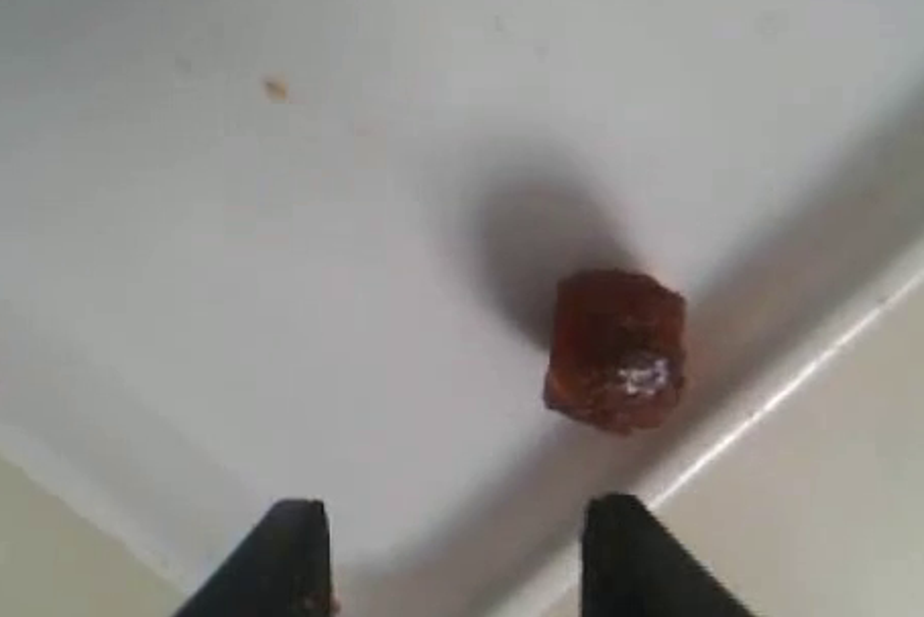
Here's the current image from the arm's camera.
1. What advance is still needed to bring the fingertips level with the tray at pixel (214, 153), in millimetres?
56
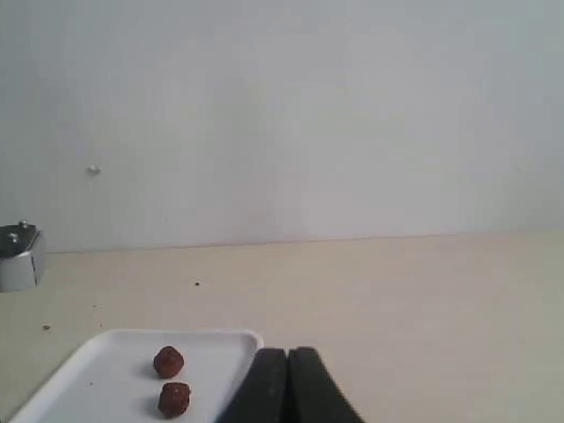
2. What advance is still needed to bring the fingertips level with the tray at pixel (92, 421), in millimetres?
248
